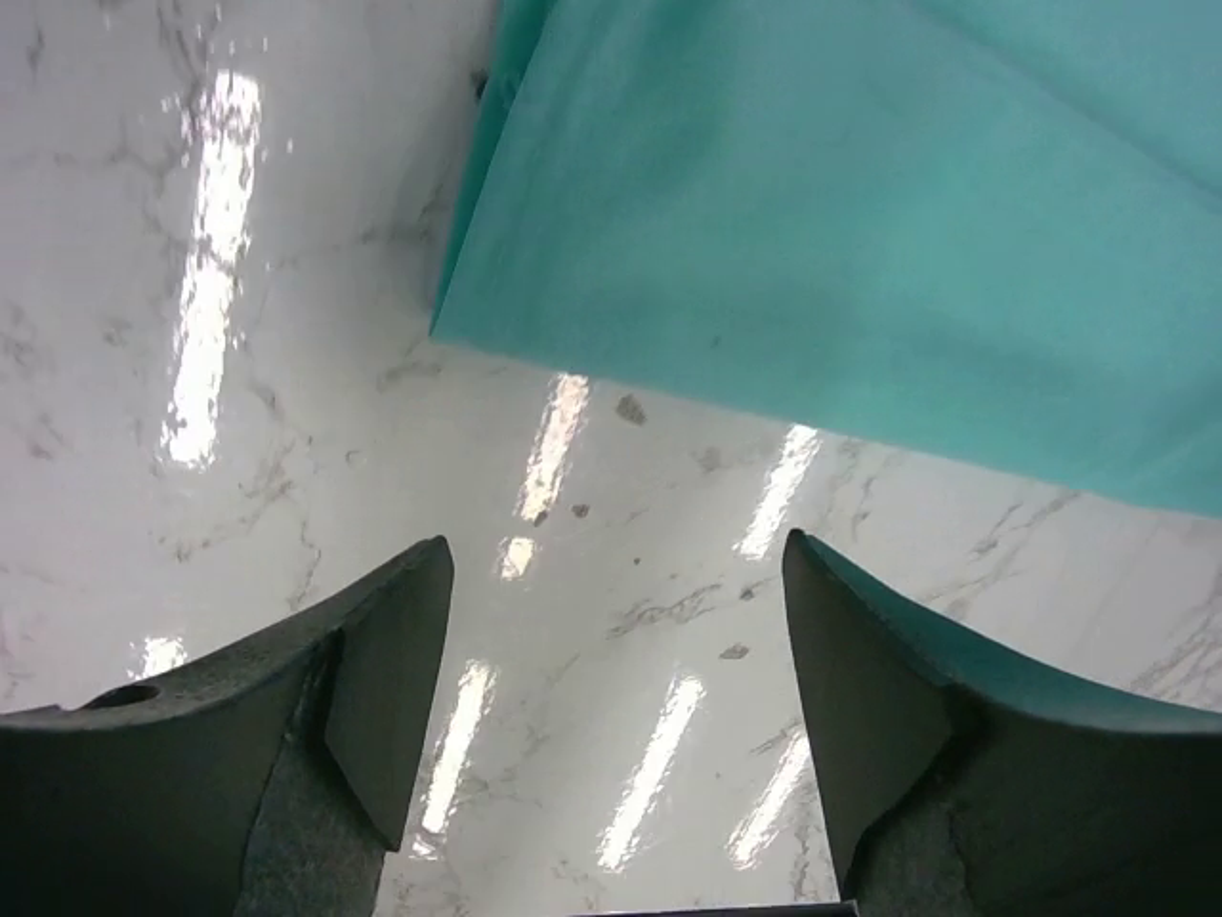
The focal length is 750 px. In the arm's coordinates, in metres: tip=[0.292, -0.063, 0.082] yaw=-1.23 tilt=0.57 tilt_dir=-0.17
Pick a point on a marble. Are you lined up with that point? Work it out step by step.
Marble: at (235, 419)
Spot straight below the gripper: (546, 443)
Error right in the picture ≈ -0.076 m
Error up in the picture ≈ 0.016 m
Picture right, in the arm's axes = (cos(yaw), sin(yaw)) = (cos(-1.23), sin(-1.23)) = (0.334, -0.942)
Picture up, in the arm's axes = (-sin(yaw), cos(yaw)) = (0.942, 0.334)
Move = error right * picture right + error up * picture up = -0.076 * (0.334, -0.942) + 0.016 * (0.942, 0.334) = (-0.010, 0.077) m
Target = tip + move = (0.292, -0.063) + (-0.010, 0.077) = (0.282, 0.014) m
Distance to move = sqrt((-0.010)^2 + 0.077^2) = 0.078 m
Lined up (within 0.02 m)? 0.078 >= 0.02, so no
